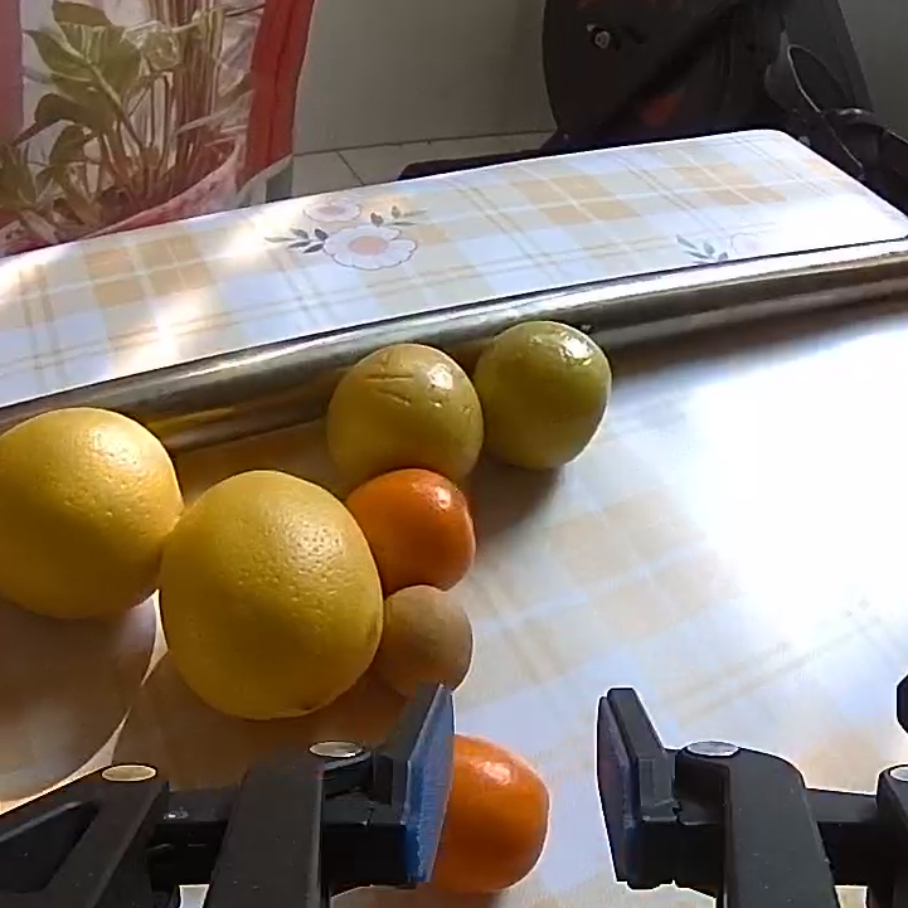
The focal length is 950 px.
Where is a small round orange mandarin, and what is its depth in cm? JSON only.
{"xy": [491, 809], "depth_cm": 19.2}
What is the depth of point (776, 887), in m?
0.073
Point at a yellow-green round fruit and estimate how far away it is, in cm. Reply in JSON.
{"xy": [403, 411], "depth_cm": 26.0}
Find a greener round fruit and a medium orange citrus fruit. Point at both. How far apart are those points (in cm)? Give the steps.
Greener round fruit: at (542, 394), depth: about 28.3 cm
Medium orange citrus fruit: at (414, 527), depth: about 24.4 cm
Offset in the image plane: about 5.1 cm
Depth offset = 28.3 - 24.4 = 3.9 cm
Straight-line distance = sqrt(offset in the image plane^2 + depth offset^2) = sqrt(5.1^2 + 3.9^2) = 6.4 cm
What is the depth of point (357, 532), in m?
0.224
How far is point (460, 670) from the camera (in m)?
0.234
